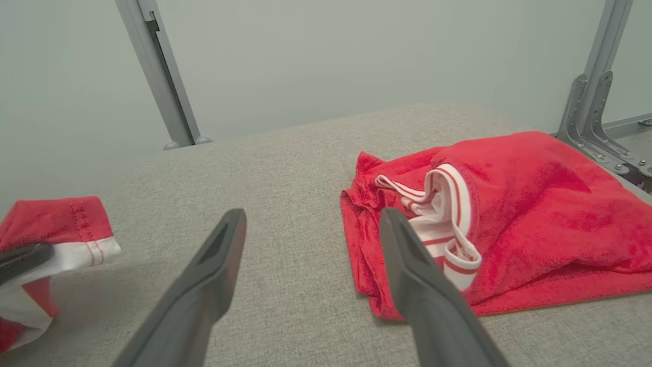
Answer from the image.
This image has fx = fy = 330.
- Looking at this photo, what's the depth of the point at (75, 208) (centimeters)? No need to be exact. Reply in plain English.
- Measured from the camera, the point at (75, 208) is 17 cm away.
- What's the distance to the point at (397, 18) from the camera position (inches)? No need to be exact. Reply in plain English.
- The point at (397, 18) has a depth from the camera of 28 in.
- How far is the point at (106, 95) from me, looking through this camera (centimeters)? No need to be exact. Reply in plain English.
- Seen from the camera, the point at (106, 95) lies at a depth of 66 cm.
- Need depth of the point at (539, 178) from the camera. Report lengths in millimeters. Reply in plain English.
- From the viewpoint of this photo, the point at (539, 178) is 238 mm away.
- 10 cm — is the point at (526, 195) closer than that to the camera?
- No
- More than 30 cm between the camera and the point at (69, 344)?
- No
